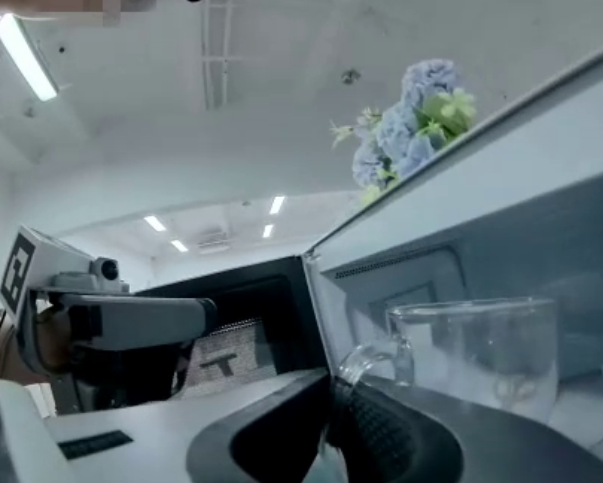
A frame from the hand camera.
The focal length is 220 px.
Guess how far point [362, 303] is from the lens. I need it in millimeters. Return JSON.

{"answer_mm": 273}

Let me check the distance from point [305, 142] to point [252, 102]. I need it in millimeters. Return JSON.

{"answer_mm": 925}

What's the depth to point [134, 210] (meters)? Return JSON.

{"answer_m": 2.379}

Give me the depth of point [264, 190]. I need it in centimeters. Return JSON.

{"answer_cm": 282.7}

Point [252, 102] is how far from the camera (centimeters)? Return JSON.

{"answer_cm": 285.8}

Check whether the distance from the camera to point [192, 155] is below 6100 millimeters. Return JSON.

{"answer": true}

